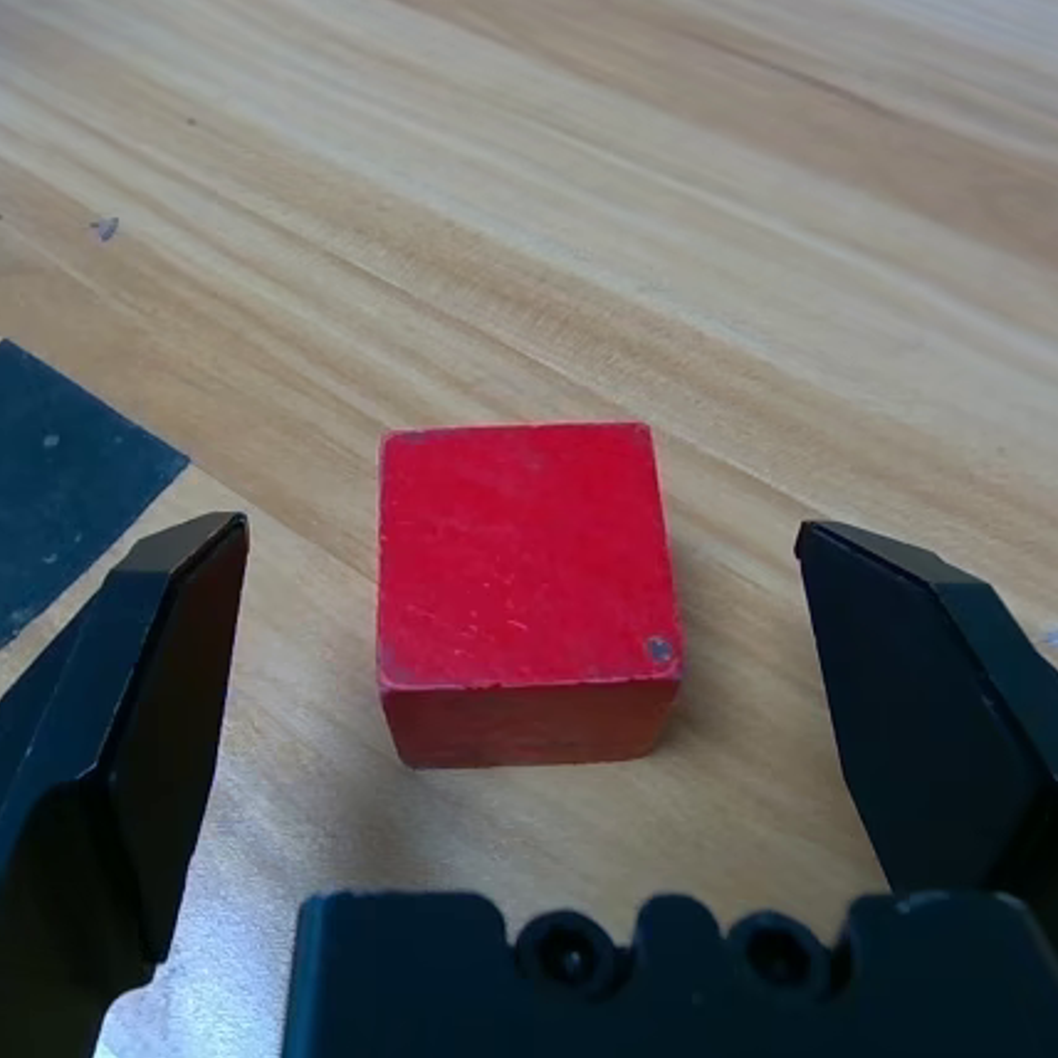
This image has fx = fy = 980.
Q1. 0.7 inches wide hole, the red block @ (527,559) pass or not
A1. no

